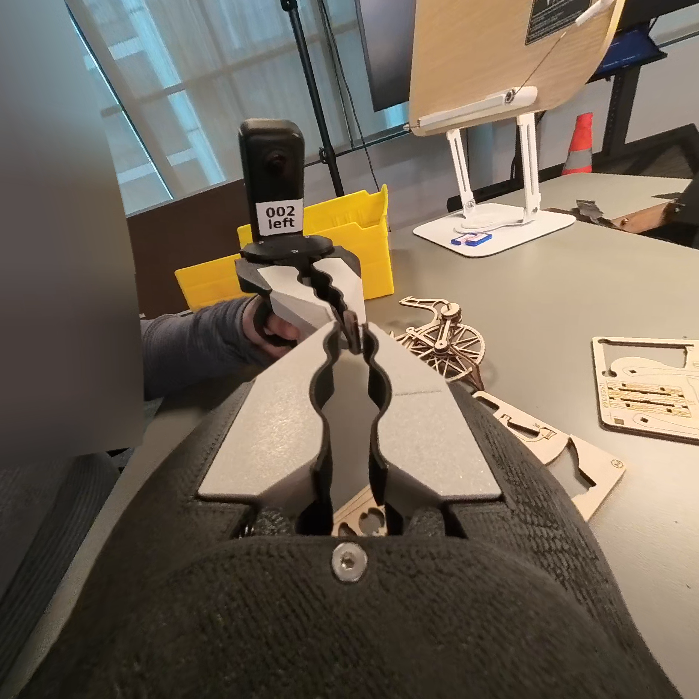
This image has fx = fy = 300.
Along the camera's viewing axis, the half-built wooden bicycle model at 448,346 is 10 inches out.
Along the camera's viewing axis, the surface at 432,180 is 101 inches out.
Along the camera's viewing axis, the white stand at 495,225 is 19 inches out.
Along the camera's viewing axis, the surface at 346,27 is 82 inches out.
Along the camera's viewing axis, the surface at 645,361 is 8 inches out.
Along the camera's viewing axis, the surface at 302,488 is 3 inches out.
